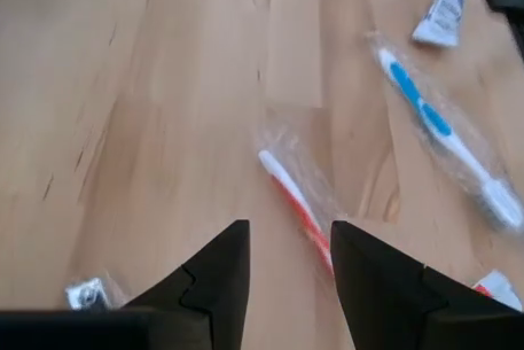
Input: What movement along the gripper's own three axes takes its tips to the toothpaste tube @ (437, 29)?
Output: The move is 0.141 meters to the right, 0.066 meters up and 0.242 meters forward.
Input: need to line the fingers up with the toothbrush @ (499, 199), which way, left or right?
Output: Right, no doubt.
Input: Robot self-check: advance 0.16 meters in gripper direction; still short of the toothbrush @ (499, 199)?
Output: no
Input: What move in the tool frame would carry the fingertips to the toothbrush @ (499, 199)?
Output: Measured from the fingertips in the gripper's own frame, the toothbrush @ (499, 199) lies 0.143 meters to the right, 0.039 meters down and 0.120 meters forward.
